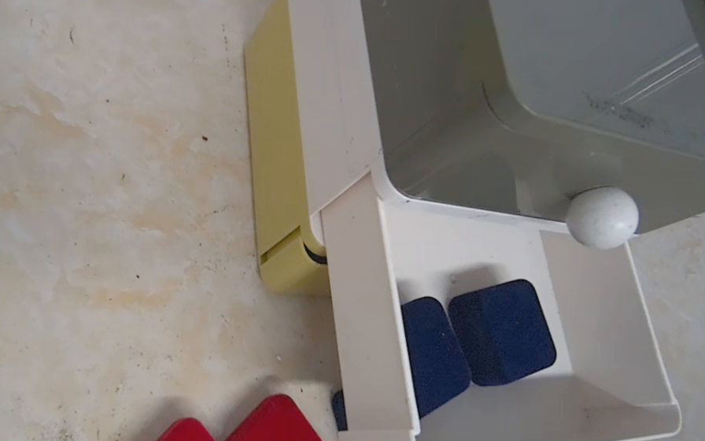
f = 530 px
How far from the camera would you say pixel 643,45 is?
a. 130 centimetres
b. 31 centimetres
c. 267 centimetres
d. 63 centimetres
Answer: b. 31 centimetres
How far from the camera would you say pixel 699,225 is?
a. 76 centimetres
b. 332 centimetres
c. 158 centimetres
Answer: a. 76 centimetres
How far from the camera would you say pixel 243,416 is?
a. 33 centimetres
b. 54 centimetres
c. 89 centimetres
d. 20 centimetres
Answer: a. 33 centimetres
How far from the camera would you say pixel 282,331 is?
a. 37 centimetres
b. 22 centimetres
c. 102 centimetres
d. 61 centimetres
Answer: a. 37 centimetres
How far from the camera would you say pixel 450,65 is?
a. 24 centimetres
b. 38 centimetres
c. 90 centimetres
d. 58 centimetres
Answer: a. 24 centimetres
How far from the camera would you say pixel 681,376 is?
a. 63 centimetres
b. 281 centimetres
c. 170 centimetres
d. 103 centimetres
Answer: a. 63 centimetres
